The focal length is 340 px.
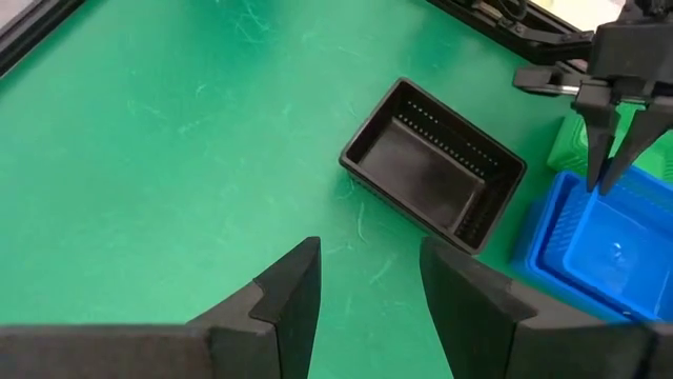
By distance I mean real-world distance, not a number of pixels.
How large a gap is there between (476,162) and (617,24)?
0.539 feet

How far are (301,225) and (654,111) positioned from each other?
30.6 cm

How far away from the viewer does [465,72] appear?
42.9cm

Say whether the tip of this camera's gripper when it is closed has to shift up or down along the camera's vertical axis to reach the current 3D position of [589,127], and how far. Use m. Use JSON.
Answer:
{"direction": "up", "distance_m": 0.073}

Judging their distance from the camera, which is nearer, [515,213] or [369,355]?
[369,355]

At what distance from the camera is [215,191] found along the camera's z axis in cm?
35.1

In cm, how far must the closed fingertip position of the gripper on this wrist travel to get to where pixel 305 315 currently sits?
3.5

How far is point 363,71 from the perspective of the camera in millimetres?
410

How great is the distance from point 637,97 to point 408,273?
24.1 centimetres

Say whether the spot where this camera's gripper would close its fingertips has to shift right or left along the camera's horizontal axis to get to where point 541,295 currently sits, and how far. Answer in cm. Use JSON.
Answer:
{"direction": "right", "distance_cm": 2.9}

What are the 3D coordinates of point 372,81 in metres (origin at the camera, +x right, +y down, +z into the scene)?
(0.040, -0.133, 0.408)

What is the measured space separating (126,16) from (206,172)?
8.37 inches

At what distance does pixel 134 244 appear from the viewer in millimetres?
328

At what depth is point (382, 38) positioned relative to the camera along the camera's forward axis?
0.42 meters

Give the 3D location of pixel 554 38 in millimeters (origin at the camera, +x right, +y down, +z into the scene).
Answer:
(268, -192, 420)

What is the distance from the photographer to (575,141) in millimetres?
358

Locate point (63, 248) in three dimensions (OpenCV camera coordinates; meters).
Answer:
(-0.261, 0.053, 0.318)

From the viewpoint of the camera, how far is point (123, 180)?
13.44 inches

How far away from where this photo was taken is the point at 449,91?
419 millimetres

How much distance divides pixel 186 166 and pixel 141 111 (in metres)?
0.08

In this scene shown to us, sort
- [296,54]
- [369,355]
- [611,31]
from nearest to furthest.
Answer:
[611,31]
[369,355]
[296,54]

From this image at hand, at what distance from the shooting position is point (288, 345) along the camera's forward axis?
68 millimetres

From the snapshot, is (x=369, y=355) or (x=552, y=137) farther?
(x=552, y=137)

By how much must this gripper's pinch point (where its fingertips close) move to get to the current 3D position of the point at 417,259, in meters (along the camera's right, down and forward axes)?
(0.073, 0.052, 0.250)

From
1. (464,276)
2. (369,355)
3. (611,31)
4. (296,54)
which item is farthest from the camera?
(296,54)

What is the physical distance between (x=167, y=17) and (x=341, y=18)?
0.21m
